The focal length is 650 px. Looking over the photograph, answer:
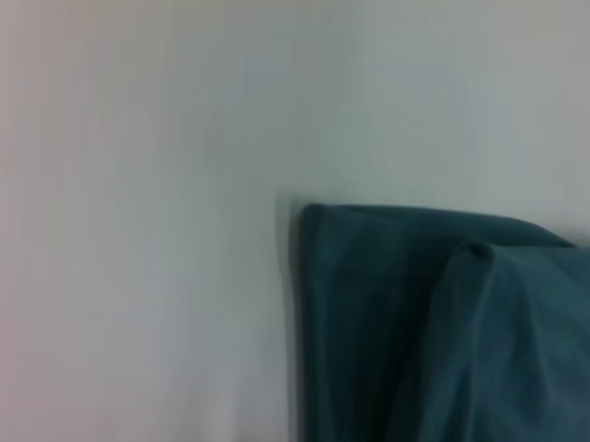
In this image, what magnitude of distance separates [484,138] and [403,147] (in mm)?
57

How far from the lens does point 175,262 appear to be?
16.8cm

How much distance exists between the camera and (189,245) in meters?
0.171

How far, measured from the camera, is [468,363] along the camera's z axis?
0.210 m

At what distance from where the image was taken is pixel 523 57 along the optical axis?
1.008ft

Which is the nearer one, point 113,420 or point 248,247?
point 113,420

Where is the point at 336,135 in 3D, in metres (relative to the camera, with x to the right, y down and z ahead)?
(0.014, -0.028, 0.214)

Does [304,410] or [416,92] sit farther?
[416,92]

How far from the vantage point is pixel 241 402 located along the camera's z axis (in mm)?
179

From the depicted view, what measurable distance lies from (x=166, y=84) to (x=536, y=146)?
7.98 inches

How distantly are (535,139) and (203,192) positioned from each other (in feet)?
0.637

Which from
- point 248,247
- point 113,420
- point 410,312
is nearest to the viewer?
point 113,420

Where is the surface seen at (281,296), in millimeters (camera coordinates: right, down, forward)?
(-4, 23, 192)

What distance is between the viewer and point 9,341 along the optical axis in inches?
5.41

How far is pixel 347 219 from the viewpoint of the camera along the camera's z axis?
0.206 m

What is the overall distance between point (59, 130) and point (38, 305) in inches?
1.58

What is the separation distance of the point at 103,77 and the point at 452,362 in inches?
5.33

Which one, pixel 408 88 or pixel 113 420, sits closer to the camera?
pixel 113 420

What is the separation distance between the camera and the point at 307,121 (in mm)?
205

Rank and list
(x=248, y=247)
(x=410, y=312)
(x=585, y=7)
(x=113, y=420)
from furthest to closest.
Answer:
(x=585, y=7) → (x=410, y=312) → (x=248, y=247) → (x=113, y=420)

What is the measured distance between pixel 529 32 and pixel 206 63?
7.72 inches

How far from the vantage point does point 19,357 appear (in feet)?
0.455

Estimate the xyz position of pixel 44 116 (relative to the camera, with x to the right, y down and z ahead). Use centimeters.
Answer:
(-5.7, -2.4, 14.7)
